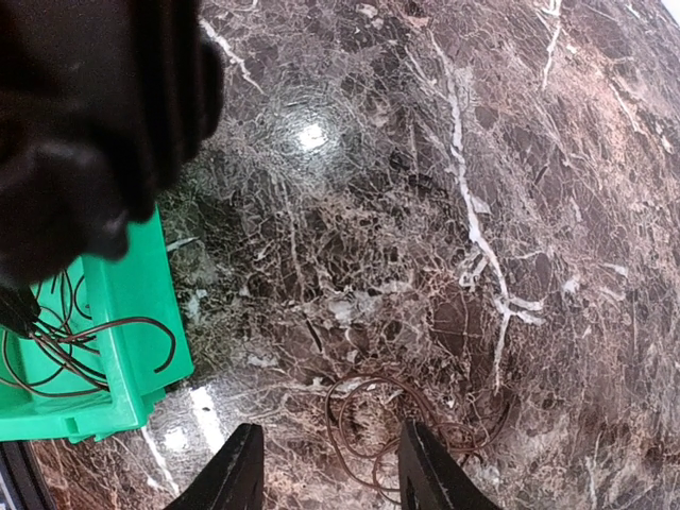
From this vantage point, how far off is the spot at pixel (227, 313)? Roughly is fine.
Its depth is about 7 in.

Ranking the spot at pixel (122, 299) and the spot at pixel (529, 171) by distance from the camera, which comes out farther?
The spot at pixel (529, 171) is the farther one.

The spot at pixel (171, 199) and the spot at pixel (529, 171): distance? Roughly is fine.
It's about 8 in.

Could you tell me how far apart the spot at pixel (122, 299) and the spot at pixel (615, 415) really are? Roughly is fine.
About 11 in.

I need the actual distance from the spot at pixel (505, 251) to the spot at pixel (94, 472), not the on-screen one. Roughly is fine.
Looks like 11 in.

depth from camera for the spot at pixel (505, 251)
Roughly is fine.
I'd say 7 in.

